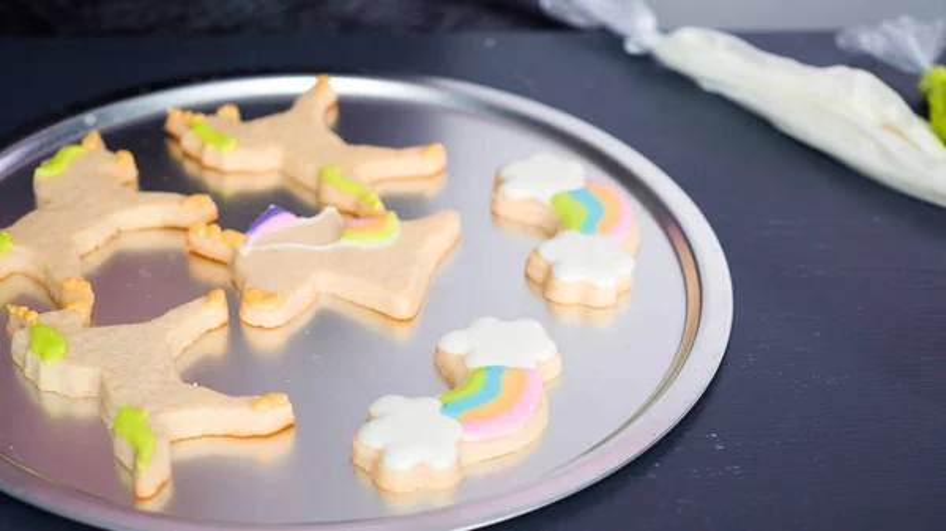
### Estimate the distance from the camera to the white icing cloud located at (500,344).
about 78.1cm

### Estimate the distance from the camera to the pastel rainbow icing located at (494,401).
about 75.2cm

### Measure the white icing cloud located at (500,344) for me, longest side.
about 4.6cm

